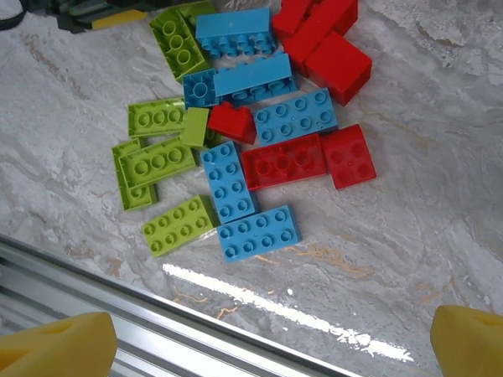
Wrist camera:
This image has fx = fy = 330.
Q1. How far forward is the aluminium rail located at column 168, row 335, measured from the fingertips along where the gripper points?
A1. 6.0 inches

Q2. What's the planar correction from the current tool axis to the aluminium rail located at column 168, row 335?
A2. Left: 3.8 inches, down: 6.8 inches

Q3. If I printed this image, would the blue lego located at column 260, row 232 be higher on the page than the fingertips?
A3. Yes

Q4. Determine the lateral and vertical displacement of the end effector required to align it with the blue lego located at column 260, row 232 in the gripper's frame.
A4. Left: 0.3 inches, down: 2.5 inches

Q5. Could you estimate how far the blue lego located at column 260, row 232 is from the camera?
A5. 10.4 inches

